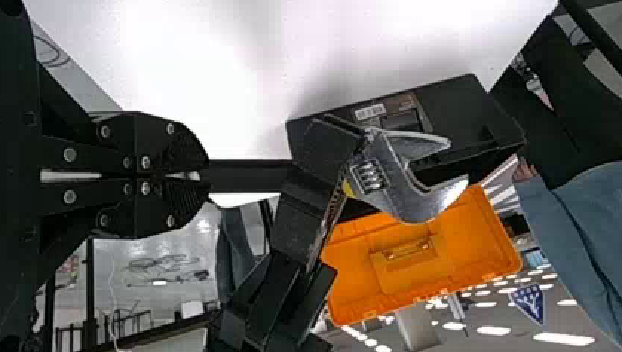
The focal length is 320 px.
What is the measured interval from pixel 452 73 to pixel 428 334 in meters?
7.909

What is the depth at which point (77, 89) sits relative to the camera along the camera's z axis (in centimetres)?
129.9

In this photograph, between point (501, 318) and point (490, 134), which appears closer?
point (490, 134)

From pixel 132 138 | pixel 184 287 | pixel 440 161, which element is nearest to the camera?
pixel 132 138

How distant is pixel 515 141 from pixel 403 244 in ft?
0.914

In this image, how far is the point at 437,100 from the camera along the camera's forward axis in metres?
0.513

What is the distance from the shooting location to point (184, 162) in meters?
0.164

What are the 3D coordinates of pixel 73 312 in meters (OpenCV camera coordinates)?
(-3.274, 1.888, 4.395)

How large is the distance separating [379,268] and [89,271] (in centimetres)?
211.1

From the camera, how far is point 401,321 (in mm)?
7147

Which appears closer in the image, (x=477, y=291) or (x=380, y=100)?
(x=380, y=100)

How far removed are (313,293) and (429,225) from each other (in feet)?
1.532

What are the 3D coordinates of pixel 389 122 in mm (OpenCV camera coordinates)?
(118, -80, 481)

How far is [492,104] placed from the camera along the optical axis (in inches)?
19.81

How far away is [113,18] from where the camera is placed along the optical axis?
0.291m

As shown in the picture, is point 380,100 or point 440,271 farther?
point 440,271

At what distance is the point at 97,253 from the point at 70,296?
137.7 cm

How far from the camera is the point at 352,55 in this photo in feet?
1.387

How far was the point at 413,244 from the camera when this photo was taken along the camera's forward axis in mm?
632

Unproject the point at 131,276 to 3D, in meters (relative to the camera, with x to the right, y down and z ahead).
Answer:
(-2.282, 1.286, 4.063)

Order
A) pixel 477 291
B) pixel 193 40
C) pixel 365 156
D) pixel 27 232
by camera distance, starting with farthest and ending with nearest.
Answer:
pixel 477 291
pixel 193 40
pixel 365 156
pixel 27 232

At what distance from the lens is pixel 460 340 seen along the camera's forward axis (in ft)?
21.090

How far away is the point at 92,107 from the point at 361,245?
137.6 centimetres
